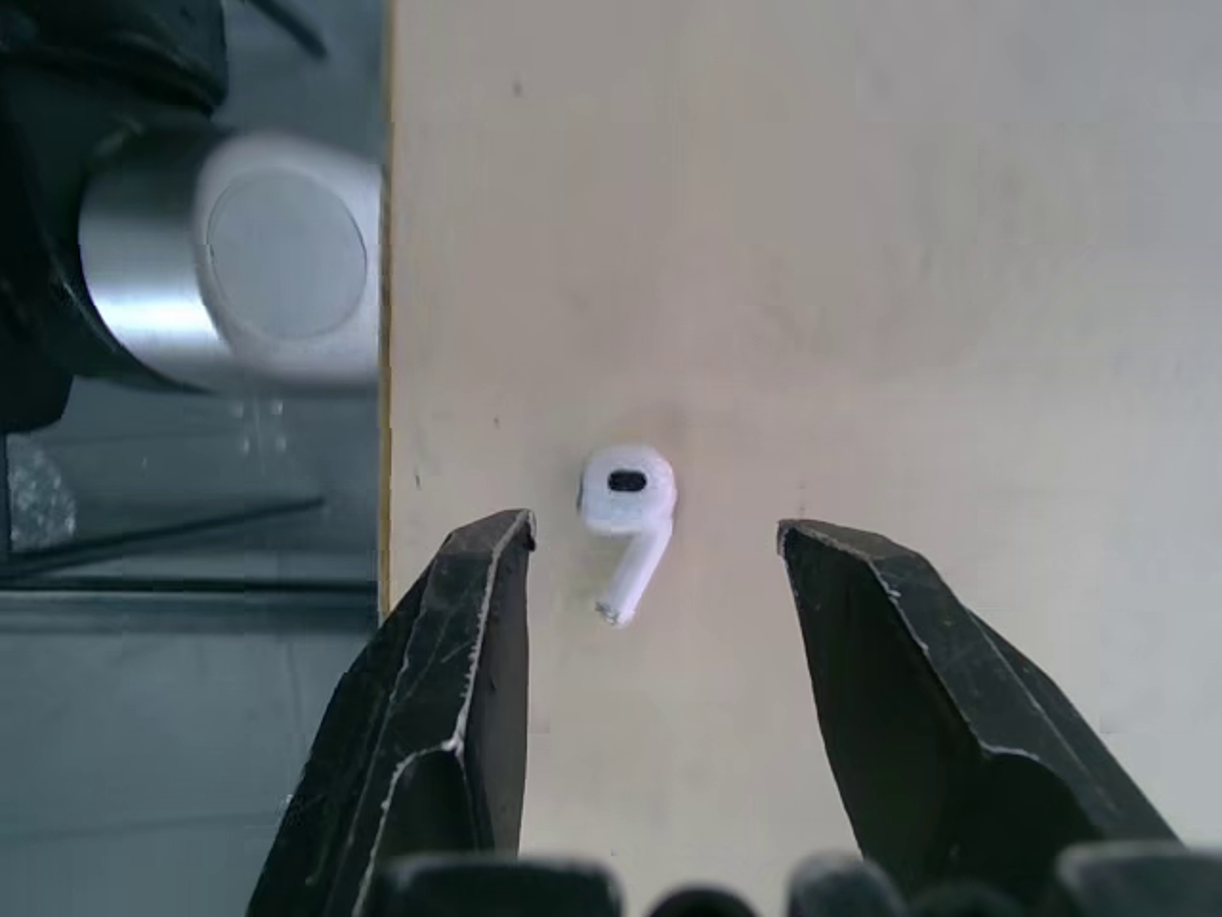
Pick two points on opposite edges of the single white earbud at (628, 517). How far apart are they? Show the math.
Real size ≈ 3.2 cm
Edges: (628, 444), (628, 621)
Size in pixels = 621 − 444 = 177 px
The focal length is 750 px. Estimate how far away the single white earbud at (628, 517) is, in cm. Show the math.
Depth = focal length × real size / size in pixels = 750 × 3.2 / 177 = 13.6 cm
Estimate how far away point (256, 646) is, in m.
0.820
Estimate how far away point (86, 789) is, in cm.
83.1
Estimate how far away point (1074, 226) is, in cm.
13.3
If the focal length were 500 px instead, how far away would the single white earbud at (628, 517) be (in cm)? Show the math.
Depth = focal length × real size / size in pixels = 500 × 3.2 / 177 = 9.0 cm
